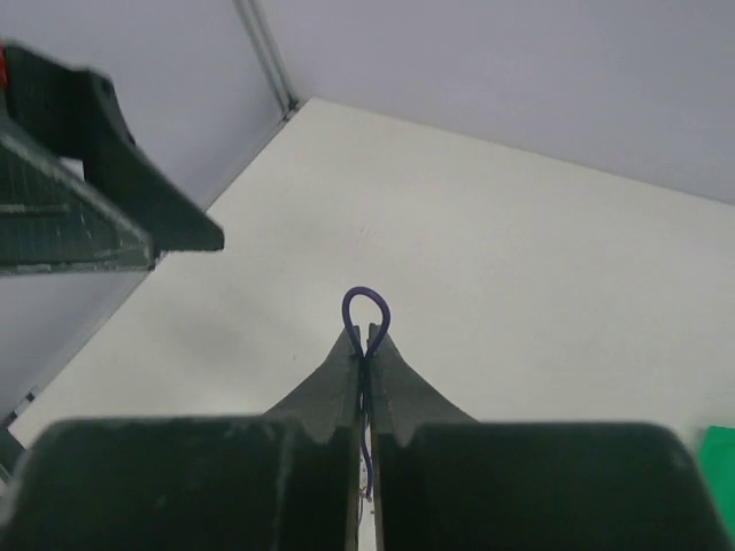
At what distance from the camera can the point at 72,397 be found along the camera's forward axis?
587mm

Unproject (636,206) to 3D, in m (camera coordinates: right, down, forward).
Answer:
(0.346, -0.098, 0.573)

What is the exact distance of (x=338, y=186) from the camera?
700 mm

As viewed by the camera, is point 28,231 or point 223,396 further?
point 223,396

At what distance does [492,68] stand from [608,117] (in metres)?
0.157

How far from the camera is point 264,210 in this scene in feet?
2.308

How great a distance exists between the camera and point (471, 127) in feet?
2.229

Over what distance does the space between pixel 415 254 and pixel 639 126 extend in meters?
0.310

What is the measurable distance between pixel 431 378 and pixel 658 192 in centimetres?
38.6

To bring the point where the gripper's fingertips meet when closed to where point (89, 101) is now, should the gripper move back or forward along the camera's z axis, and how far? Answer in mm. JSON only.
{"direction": "forward", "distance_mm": 87}

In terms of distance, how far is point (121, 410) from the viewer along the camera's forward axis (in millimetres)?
564

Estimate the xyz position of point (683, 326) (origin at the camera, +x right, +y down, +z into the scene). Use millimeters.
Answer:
(343, 49, 483)

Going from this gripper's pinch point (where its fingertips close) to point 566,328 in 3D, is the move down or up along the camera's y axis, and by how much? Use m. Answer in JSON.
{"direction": "down", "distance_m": 0.036}

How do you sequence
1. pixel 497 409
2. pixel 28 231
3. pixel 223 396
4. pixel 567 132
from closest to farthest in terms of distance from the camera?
pixel 28 231 < pixel 497 409 < pixel 223 396 < pixel 567 132

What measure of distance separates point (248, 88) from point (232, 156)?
122 millimetres

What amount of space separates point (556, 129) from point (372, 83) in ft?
0.978

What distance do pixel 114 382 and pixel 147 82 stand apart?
16.71 inches

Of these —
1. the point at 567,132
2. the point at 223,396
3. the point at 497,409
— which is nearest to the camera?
the point at 497,409

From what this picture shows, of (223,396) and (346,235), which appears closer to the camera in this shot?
(223,396)

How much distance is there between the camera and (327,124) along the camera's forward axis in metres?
0.786

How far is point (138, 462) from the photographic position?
32 millimetres

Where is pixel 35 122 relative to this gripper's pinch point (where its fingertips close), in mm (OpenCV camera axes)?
(-157, -93, 61)

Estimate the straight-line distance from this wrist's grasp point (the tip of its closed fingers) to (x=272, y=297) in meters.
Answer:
0.478

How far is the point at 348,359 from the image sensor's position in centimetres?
11.1

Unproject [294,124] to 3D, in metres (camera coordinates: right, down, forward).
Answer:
(-0.134, -0.283, 0.805)

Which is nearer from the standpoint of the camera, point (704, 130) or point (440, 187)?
point (704, 130)

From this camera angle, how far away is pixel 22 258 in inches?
6.36
